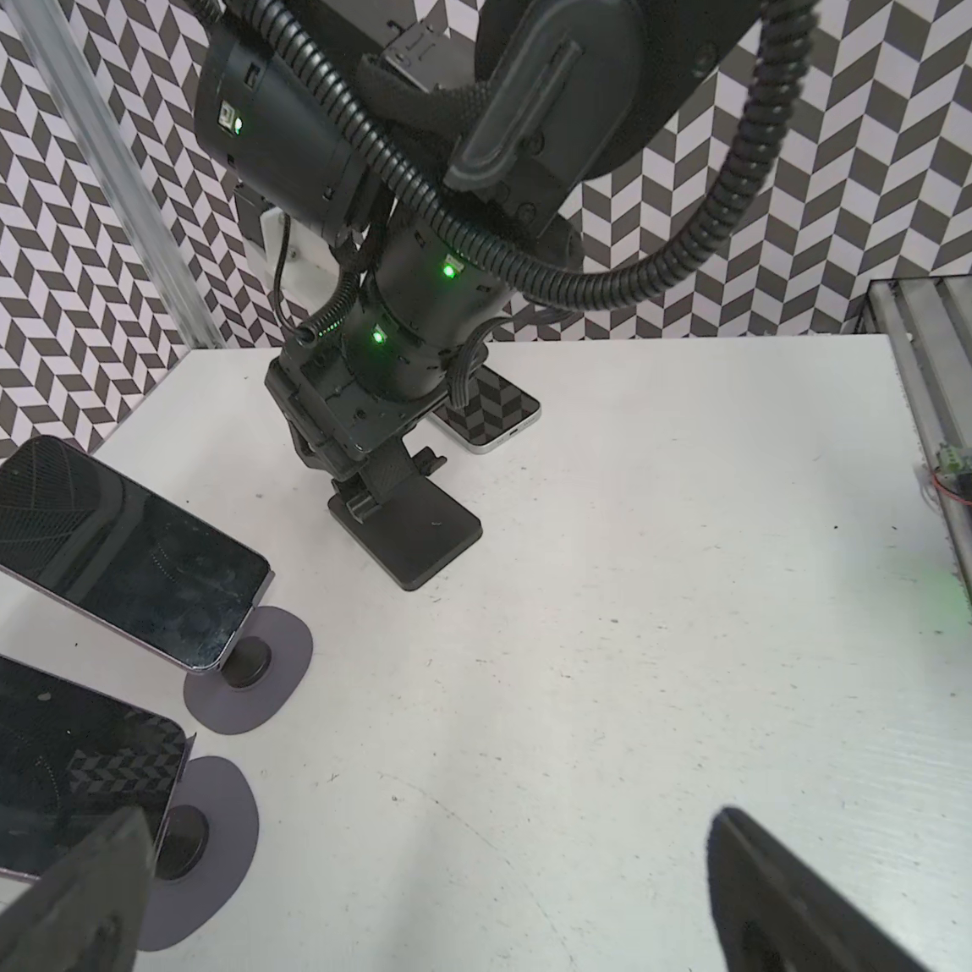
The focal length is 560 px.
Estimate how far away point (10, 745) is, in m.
0.230
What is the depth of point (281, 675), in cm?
35.5
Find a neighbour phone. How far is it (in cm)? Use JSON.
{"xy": [499, 409], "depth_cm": 46.3}
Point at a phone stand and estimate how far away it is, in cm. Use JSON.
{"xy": [233, 694], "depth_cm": 35.3}
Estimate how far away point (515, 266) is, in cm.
17.2
